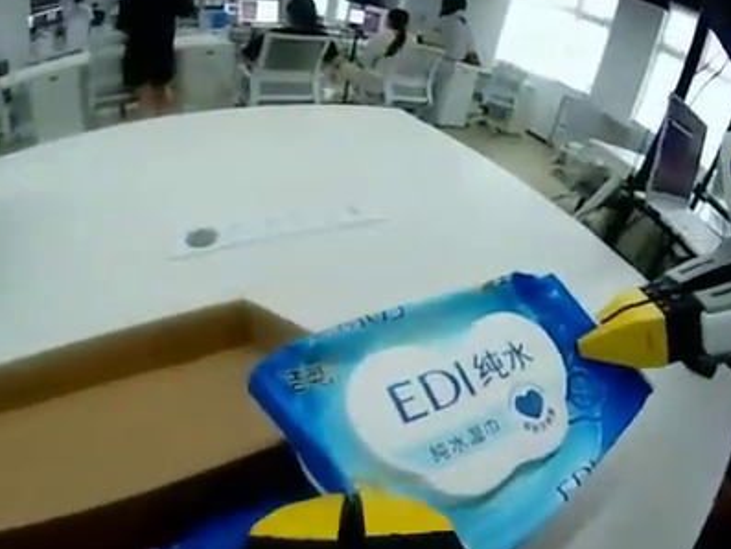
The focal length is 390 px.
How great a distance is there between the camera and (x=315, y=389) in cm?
14.1

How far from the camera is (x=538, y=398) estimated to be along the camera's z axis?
156 millimetres

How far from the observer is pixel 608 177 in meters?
1.989

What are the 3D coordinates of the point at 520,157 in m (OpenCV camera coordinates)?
(1.570, -1.225, 3.647)

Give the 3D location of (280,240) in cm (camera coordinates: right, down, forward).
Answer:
(-10.2, -4.3, 46.6)

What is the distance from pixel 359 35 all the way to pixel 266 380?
12.745 feet

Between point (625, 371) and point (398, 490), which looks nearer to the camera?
point (398, 490)

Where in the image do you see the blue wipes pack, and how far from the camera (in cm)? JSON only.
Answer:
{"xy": [459, 404], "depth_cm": 14.8}

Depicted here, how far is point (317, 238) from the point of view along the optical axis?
1.578 feet

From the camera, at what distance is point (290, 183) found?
591 mm

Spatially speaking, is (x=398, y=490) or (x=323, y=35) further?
(x=323, y=35)

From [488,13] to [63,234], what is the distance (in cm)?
583.6

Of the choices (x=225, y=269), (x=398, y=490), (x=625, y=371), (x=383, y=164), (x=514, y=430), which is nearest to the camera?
(x=398, y=490)

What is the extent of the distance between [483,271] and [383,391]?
384 mm

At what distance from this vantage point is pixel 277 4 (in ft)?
8.712

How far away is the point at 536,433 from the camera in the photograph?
0.475ft

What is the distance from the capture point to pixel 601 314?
0.597ft

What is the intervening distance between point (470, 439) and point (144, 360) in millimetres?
252
